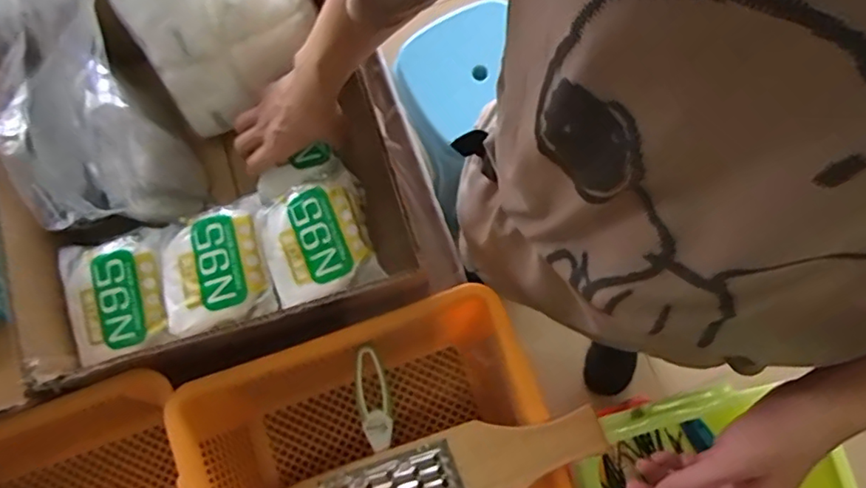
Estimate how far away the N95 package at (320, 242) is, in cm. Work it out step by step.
Opposite edges: (286, 165), (326, 297)
Real size ~ 15.7 cm
Size in the image = sqrt((326 - 286)**2 + (297 - 165)**2) = 138 px
Focal length ~ 580 px
Distance from the camera = focal length * real size / size in the image = 580 * 15.7 / 138 = 66.0 cm
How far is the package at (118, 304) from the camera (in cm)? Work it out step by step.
Opposite edges: (177, 226), (83, 366)
Real size ~ 18.9 cm
Size in the image = sqrt((177 - 83)**2 + (366 - 226)**2) = 169 px
Distance from the camera = focal length * real size / size in the image = 580 * 18.9 / 169 = 64.9 cm
